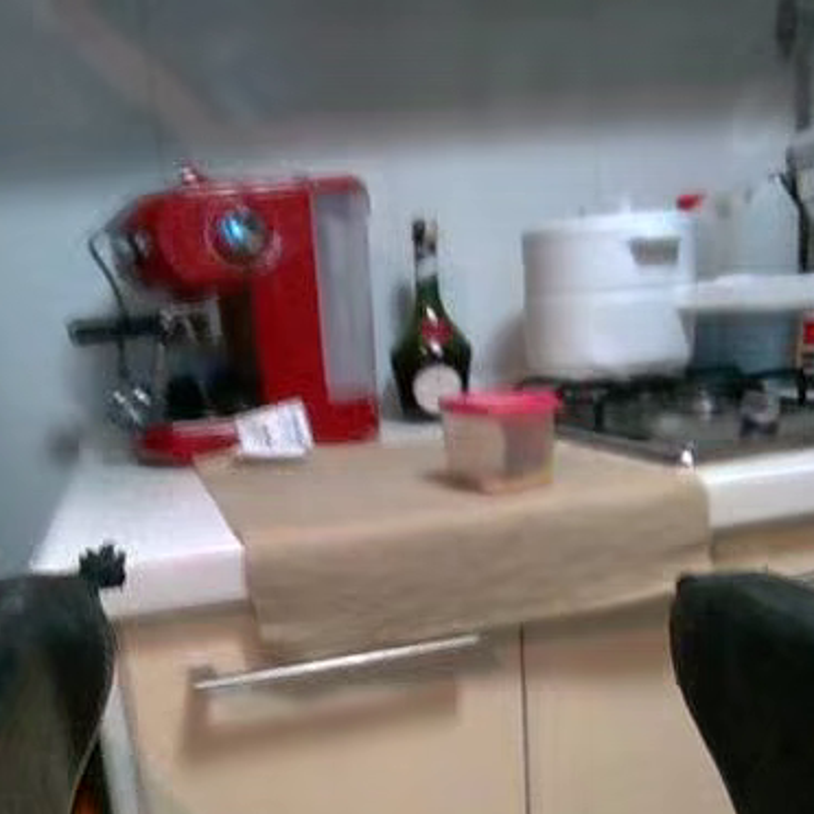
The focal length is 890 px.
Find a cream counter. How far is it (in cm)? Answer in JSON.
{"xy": [445, 532], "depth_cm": 60.4}
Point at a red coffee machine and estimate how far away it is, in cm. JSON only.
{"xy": [237, 300], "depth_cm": 92.0}
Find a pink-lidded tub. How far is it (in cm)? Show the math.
Position in the image: (495, 436)
Edges: (445, 443), (555, 437)
Size in pixels = √((555 - 445)² + (443 - 437)²) = 110 px
Real size ≈ 8.3 cm
Depth = focal length · real size / size in pixels = 890 · 8.3 / 110 = 67.2 cm
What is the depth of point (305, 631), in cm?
59.1
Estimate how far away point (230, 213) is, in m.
0.853
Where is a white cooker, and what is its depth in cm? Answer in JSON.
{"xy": [611, 292], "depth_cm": 93.4}
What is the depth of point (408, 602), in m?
0.602
